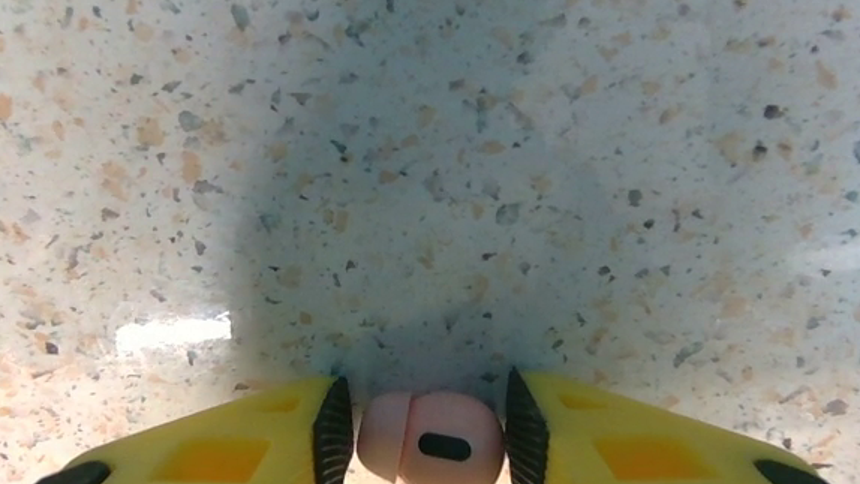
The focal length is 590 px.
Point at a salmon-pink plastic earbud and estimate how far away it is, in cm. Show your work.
Pixel: (438, 439)
Edge pixels: (364, 464), (501, 464)
Size in pixels = 501 - 364 = 137 px
Real size ≈ 2.0 cm
Depth = focal length · real size / size in pixels = 590 · 2.0 / 137 = 8.6 cm
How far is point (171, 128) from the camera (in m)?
0.079
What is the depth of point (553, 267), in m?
0.085
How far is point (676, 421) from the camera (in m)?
0.071
